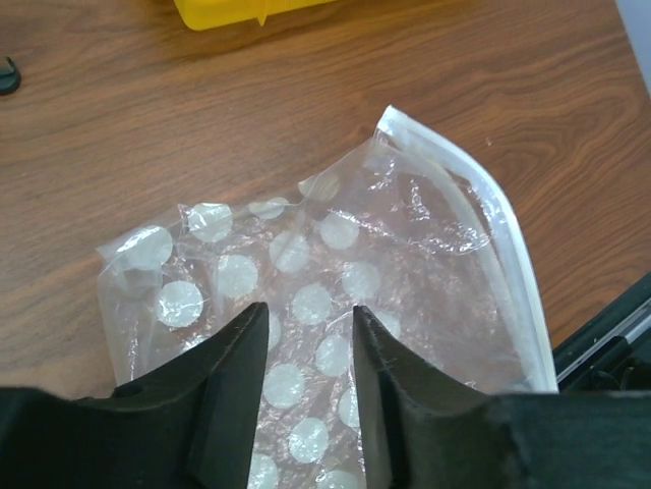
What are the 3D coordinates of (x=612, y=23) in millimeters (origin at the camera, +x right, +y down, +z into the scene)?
(333, -265, 465)

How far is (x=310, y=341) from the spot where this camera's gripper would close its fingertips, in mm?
143

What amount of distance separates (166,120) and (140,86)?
0.027m

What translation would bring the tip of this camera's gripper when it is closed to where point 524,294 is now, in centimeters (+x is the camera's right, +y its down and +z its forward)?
(10.5, -0.1, 5.0)

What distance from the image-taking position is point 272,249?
281 millimetres

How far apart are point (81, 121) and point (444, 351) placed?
0.309 metres

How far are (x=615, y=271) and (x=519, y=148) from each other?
0.180m

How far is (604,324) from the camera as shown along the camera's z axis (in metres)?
0.413

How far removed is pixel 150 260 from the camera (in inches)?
9.78

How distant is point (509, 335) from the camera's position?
0.357 m

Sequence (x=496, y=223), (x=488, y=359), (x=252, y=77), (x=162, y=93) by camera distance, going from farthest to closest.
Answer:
(x=488, y=359) > (x=252, y=77) > (x=162, y=93) > (x=496, y=223)

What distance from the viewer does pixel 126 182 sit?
249 millimetres

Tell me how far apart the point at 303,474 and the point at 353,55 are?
0.320m

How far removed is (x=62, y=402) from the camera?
3.7 cm

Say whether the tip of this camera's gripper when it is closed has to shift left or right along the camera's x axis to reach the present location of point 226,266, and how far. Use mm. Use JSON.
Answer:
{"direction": "left", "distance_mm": 63}

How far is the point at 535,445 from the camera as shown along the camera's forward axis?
0.102 feet

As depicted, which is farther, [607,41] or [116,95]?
[607,41]

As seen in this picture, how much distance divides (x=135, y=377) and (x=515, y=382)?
309 mm

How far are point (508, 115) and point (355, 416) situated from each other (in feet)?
1.016

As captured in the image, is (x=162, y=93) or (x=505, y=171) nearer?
(x=162, y=93)

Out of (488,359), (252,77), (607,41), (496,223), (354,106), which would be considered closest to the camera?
(496,223)

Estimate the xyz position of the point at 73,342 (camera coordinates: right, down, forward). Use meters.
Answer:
(-0.151, 0.056, 0.230)

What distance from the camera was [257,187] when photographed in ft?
0.923

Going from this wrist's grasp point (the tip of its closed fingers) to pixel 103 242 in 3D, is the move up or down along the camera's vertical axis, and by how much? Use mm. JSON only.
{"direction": "up", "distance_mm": 27}

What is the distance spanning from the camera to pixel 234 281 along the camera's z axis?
267mm

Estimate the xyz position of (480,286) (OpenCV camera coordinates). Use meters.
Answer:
(0.131, 0.034, 0.350)

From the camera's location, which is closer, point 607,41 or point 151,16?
point 151,16
